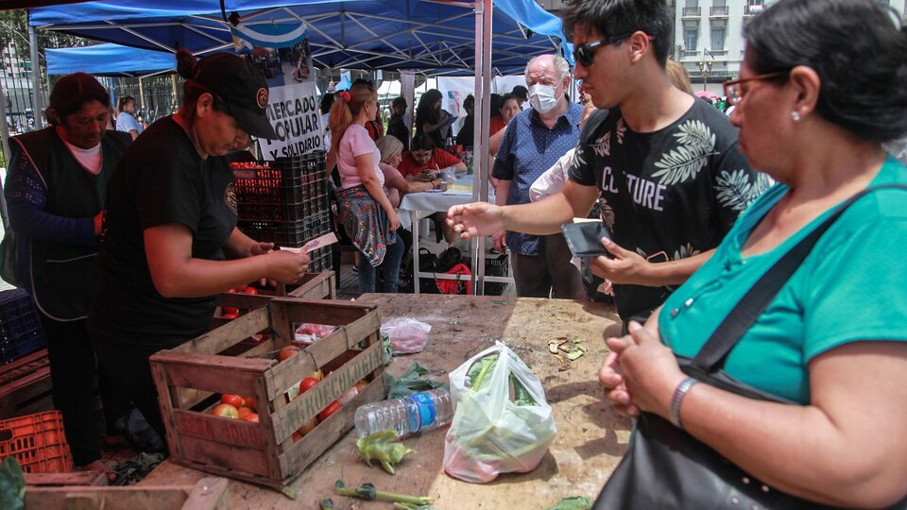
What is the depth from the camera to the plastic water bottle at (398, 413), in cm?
219.9
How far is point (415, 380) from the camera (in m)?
2.494
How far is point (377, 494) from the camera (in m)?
1.849
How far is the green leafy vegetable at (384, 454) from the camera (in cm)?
200.6
